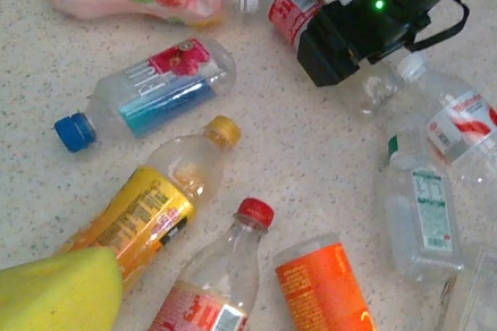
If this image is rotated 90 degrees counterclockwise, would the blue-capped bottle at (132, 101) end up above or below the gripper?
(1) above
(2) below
(2) below
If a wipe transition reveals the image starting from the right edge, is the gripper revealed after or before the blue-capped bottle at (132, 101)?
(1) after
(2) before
(2) before
